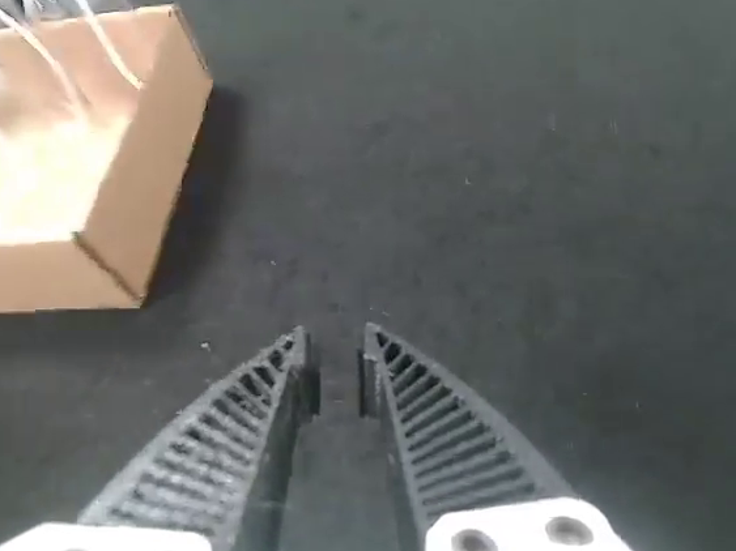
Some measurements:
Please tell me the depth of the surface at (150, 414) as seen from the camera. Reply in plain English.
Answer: I'd estimate 0.214 m.
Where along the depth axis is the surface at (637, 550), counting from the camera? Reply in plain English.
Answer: Around 0.161 m.
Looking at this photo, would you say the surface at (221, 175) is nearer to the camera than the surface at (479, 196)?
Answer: no
